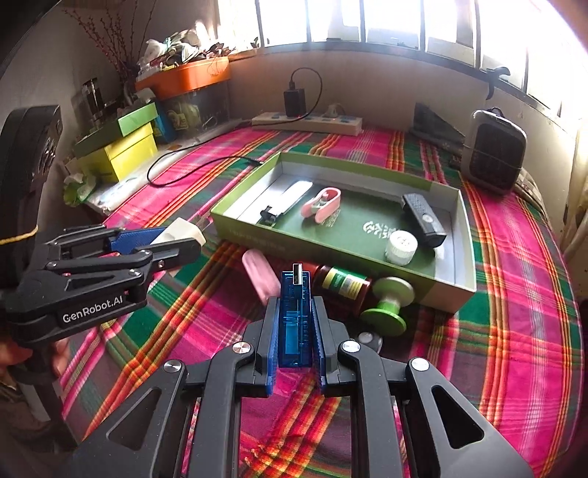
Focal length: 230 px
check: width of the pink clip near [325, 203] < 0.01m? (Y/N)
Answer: N
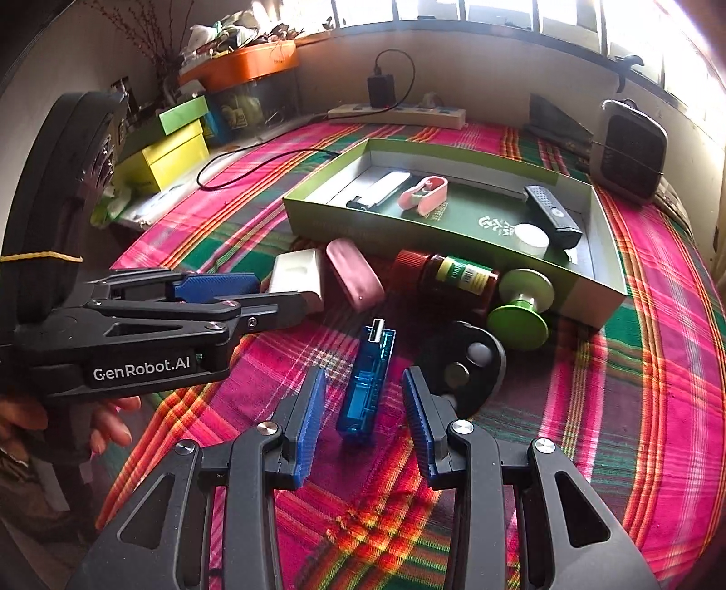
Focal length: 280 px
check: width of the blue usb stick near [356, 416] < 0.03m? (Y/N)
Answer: Y
